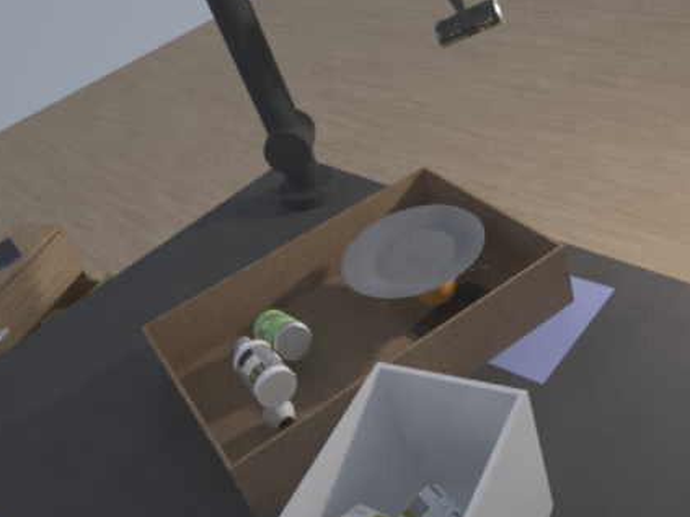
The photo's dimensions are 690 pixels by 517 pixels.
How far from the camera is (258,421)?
1.30m

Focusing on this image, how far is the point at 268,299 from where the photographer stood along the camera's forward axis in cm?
148.5

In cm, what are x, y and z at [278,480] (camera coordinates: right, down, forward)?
(-9.0, 30.6, 112.9)

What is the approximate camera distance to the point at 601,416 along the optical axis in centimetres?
110.7

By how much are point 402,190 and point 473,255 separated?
0.28 m

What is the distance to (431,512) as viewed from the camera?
0.91m

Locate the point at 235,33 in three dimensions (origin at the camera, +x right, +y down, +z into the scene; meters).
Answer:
(-0.211, -0.438, 1.550)

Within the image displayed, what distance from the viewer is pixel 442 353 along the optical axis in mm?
1191

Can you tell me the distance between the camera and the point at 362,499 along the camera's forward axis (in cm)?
99.7

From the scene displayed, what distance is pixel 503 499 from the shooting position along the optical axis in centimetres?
86.6

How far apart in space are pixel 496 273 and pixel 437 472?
43.7 centimetres

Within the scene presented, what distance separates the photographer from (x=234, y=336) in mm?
1483

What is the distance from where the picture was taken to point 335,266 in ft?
5.02

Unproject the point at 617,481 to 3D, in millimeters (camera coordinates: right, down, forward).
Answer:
(355, 291, 1021)
